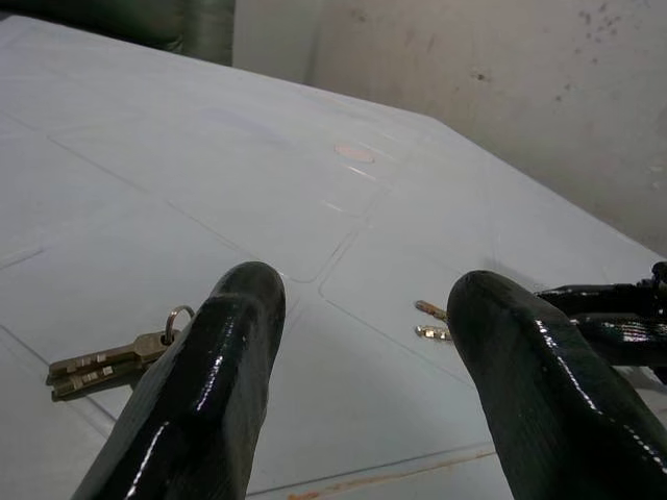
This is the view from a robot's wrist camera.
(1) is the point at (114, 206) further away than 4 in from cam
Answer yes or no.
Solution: yes
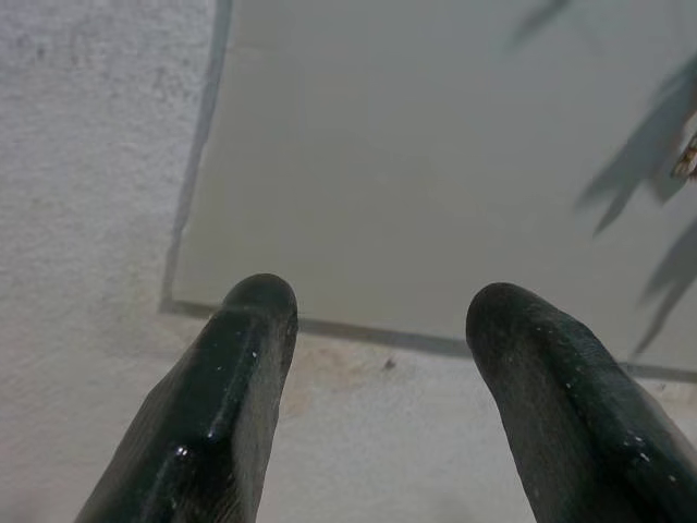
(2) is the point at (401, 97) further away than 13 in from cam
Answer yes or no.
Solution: no
